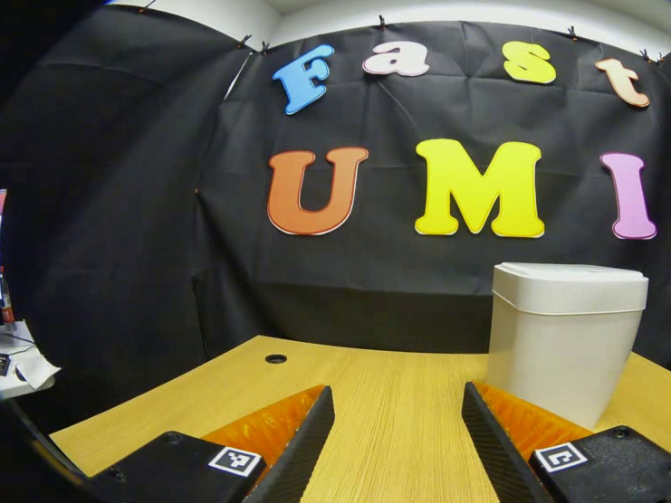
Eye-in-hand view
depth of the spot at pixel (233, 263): 80.0 cm
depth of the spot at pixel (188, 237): 81.6 cm
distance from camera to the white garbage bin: 21.6 cm
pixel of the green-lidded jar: not in the image
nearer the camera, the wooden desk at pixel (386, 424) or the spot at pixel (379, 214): the wooden desk at pixel (386, 424)
